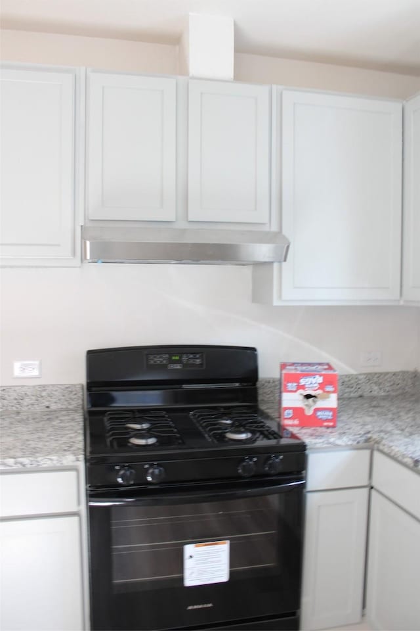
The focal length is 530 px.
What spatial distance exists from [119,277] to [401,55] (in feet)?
5.36

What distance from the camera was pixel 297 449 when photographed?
1.84 metres

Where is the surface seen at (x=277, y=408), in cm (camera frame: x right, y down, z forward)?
(30, 41, 235)

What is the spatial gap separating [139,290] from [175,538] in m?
1.06

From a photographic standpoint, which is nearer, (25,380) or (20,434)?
(20,434)

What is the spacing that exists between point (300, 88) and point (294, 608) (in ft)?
6.54

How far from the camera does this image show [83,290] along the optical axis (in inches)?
90.4

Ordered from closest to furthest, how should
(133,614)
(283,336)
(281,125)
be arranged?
(133,614)
(281,125)
(283,336)

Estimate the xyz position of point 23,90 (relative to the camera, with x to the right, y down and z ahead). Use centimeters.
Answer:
(-69, -83, 194)

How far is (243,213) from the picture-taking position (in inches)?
82.8

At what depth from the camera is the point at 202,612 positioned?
1811 mm

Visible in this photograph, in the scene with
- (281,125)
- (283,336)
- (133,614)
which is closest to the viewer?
(133,614)

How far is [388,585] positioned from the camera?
1.86 m

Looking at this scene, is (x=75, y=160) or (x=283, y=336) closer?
(x=75, y=160)

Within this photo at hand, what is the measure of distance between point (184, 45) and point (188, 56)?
9 cm

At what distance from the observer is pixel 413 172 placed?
2.23m

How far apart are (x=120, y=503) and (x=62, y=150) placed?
1277 millimetres

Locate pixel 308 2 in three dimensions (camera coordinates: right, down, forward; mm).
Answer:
(366, -1163, 1968)

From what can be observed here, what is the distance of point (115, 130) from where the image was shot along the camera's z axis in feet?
6.56

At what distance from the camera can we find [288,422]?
2.08 metres

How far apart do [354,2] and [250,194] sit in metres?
0.79

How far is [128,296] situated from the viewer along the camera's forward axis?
2342mm
